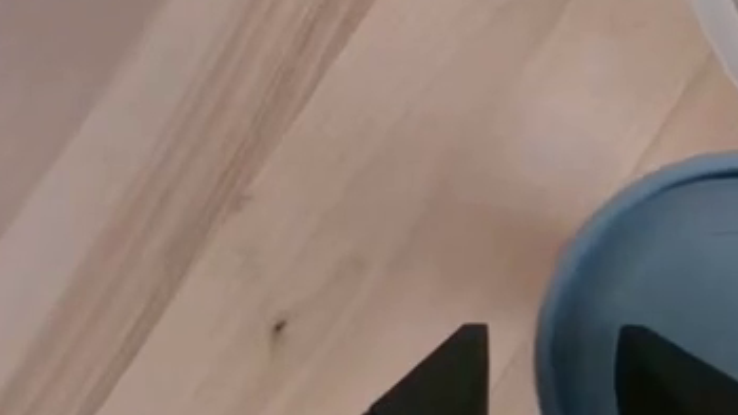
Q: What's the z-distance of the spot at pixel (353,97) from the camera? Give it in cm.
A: 21 centimeters
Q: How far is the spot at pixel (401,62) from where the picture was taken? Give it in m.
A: 0.21 meters
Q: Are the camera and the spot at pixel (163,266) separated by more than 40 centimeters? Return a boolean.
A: false
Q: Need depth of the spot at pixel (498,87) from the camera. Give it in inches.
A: 8 inches
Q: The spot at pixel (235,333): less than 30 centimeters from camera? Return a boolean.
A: true
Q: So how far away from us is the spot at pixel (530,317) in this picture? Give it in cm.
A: 21 centimeters
